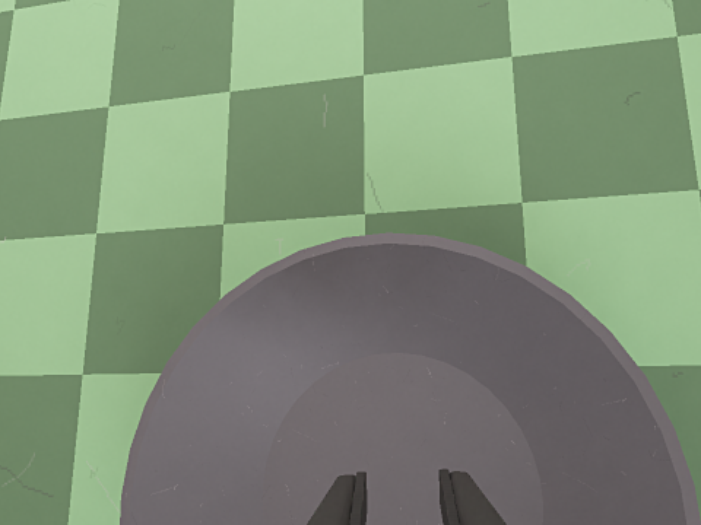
Prompt: How far across, left or right, is the plate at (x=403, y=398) from the jaws, in mm?
Response: 1 millimetre right

Prompt: How far are the fingers' ends from the point at (x=478, y=248)?
A) 360 millimetres
B) 111 millimetres
C) 200 millimetres
D) 62 millimetres
Response: D

Prompt: Project the fingertip-to-point at (x=359, y=44) vector onto the approach axis: how long is it?
A) 47 millimetres
B) 83 millimetres
Response: B

Prompt: so is the point at (x=359, y=44) left of the tool tip or what
A) Yes
B) No
Response: A

Prompt: Along the gripper's pointing direction, would the plate lie beyond a 90 millimetres advance?
A) No
B) Yes
Response: A

